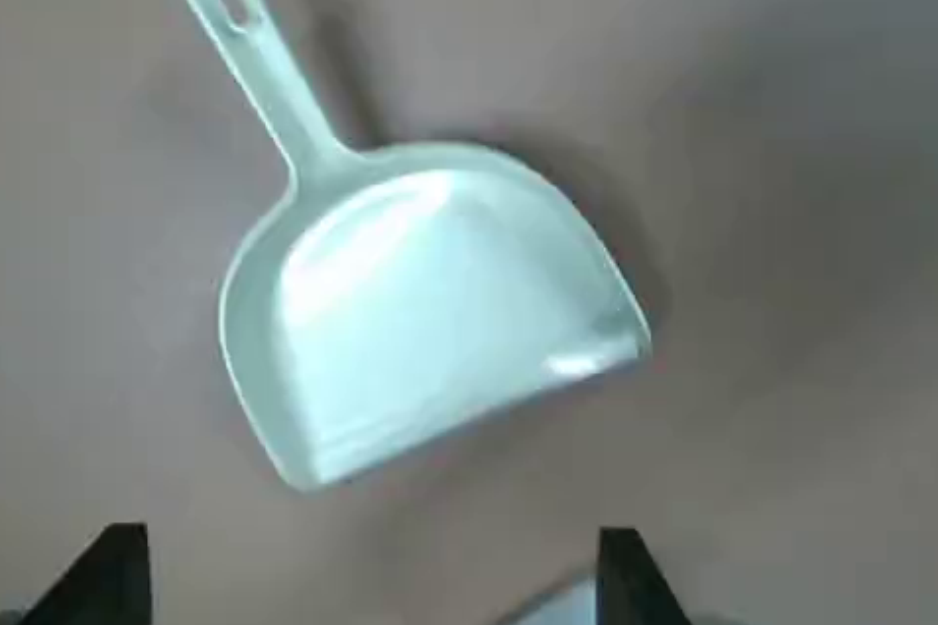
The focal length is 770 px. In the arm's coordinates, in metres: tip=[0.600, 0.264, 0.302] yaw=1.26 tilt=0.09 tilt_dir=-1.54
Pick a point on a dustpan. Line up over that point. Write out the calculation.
Dustpan: at (415, 299)
Going straight down, the gripper lands at: (456, 295)
Offset right in the image: about -0.024 m
Offset up in the image: about -0.004 m
Image right, in the arm's axes = (cos(yaw), sin(yaw)) = (cos(1.26), sin(1.26)) = (0.306, 0.952)
Image up, in the arm's axes = (-sin(yaw), cos(yaw)) = (-0.952, 0.306)
Move = offset right * image right + offset up * image up = -0.024 * (0.306, 0.952) + (-0.004) * (-0.952, 0.306) = (-0.004, -0.024) m
Goal = tip + move = (0.600, 0.264) + (-0.004, -0.024) = (0.596, 0.240) m
Length of the move = sqrt((-0.004)^2 + (-0.024)^2) = 0.024 m
Lined up to begin with (within 0.02 m)? 0.024 >= 0.02, so no
